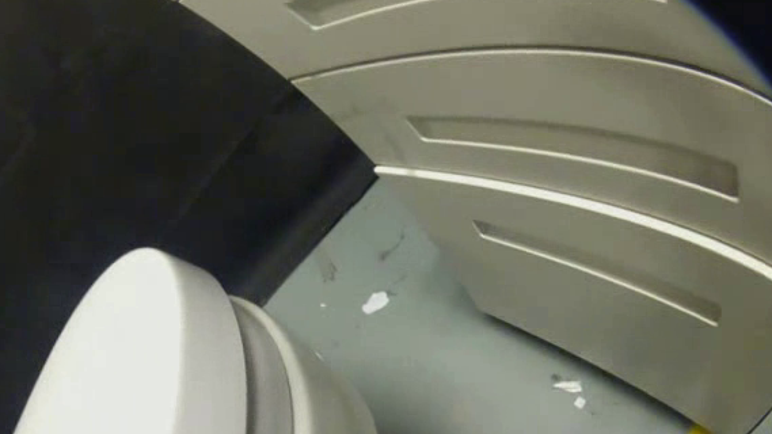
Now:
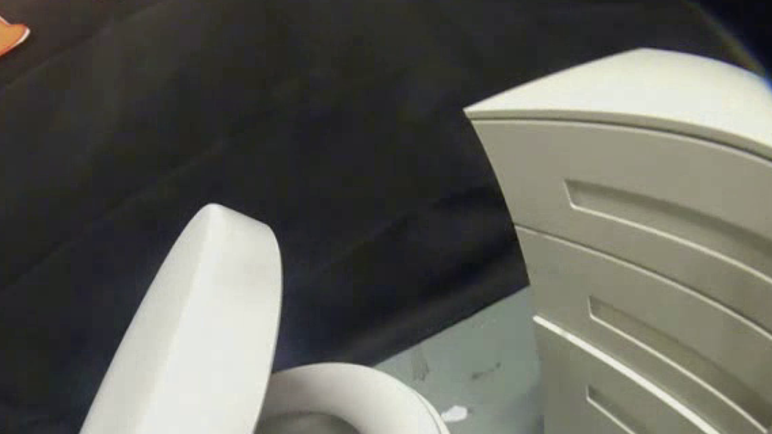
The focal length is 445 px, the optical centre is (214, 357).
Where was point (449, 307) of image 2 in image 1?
[338, 201]
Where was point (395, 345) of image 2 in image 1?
[299, 252]
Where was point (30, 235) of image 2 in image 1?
out of view
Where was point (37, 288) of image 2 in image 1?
out of view
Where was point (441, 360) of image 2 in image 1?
[344, 252]
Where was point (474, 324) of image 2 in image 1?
[367, 209]
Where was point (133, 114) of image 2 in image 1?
out of view
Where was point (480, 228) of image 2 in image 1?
hidden
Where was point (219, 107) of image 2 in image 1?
[7, 100]
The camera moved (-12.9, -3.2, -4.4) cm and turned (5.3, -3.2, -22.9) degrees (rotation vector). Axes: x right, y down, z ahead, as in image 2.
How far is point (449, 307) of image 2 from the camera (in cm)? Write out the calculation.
Match in image 1: (338, 201)
Lens distortion: too large to triangulate
Estimated depth: about 102.3 cm
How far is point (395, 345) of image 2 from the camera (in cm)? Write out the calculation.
Match in image 1: (299, 252)
Lens distortion: too large to triangulate
Estimated depth: about 105.1 cm
